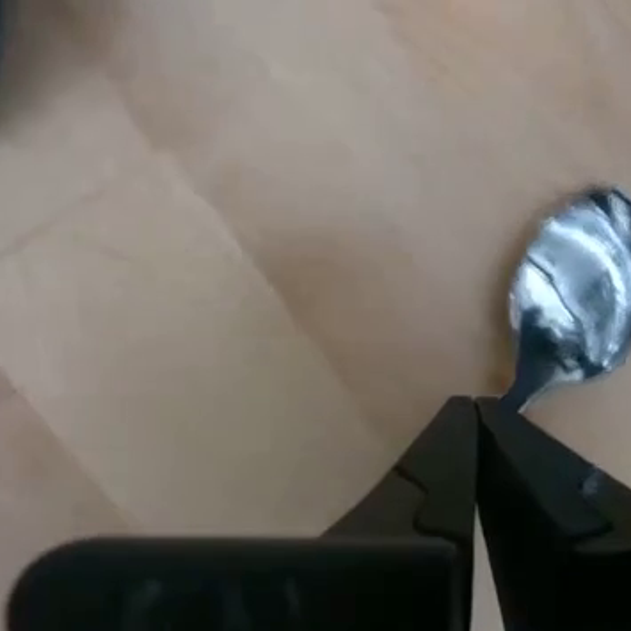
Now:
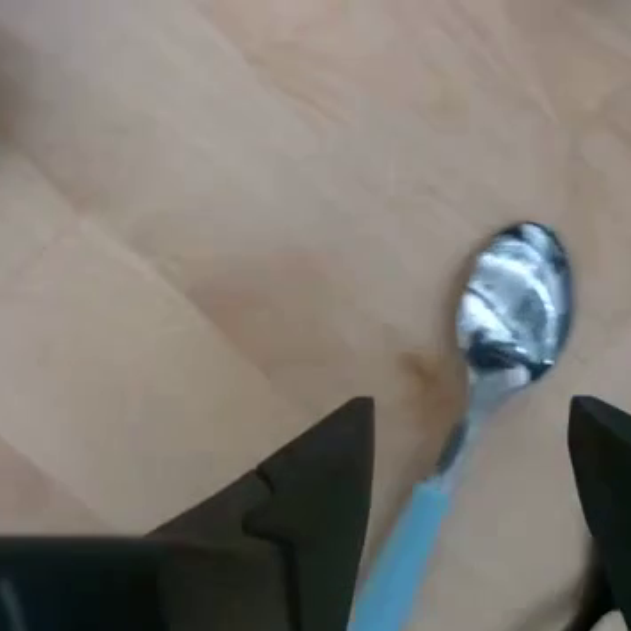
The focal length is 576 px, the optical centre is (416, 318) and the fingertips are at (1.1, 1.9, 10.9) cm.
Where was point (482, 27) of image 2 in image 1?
out of view
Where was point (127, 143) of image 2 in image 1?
[224, 77]
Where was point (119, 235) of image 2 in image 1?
[196, 183]
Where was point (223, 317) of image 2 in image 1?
[292, 290]
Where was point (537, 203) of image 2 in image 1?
out of view
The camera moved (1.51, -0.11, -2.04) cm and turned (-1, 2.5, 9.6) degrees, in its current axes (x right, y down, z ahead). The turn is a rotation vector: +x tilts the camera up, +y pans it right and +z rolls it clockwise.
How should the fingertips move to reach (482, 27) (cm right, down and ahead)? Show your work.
Match in image 1: out of view, so can't triangulate
Depth ≈ 13.8 cm
Right of the camera = (x - centre x) × depth / focal length = (482 - 416) × 13.8 / 576 = 1.6 cm
Down from the camera = (y - centre y) × depth / focal length = (27 - 318) × 13.8 / 576 = -7.0 cm
From the fingertips = (right, down, depth) - fingertips = (1.6, -7.0, 13.8) - (1.1, 1.9, 10.9) = (0.5, -8.9, 2.9) cm
Between the fingers? no
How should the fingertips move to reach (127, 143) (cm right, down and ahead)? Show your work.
Match in image 1: (224, 77)
Lens distortion: small
With the camera's turn undone = (224, 77) rotated by (1, -2.5, -9.6) degrees = (155, 99)
Shift in y = 99 - 143 = -44 px
Pixels from centre = 99 - 318 = -219 px
Depth = (focal length × move down - pixels from centre × move ahead) / shift = (576 × (-0.11) - (-219) × (-2.04)) / (-44) = (-63.36 - 446.76) / (-44) = -510.12 / (-44) = 11.6 cm
Right of the camera = (x - centre x) × depth / focal length = (127 - 416) × 11.6 / 576 = -5.8 cm
Down from the camera = (y - centre y) × depth / focal length = (143 - 318) × 11.6 / 576 = -3.5 cm
From the fingertips = (right, down, depth) - fingertips = (-5.8, -3.5, 11.6) - (1.1, 1.9, 10.9) = (-6.9, -5.4, 0.7) cm
Between the fingers? no
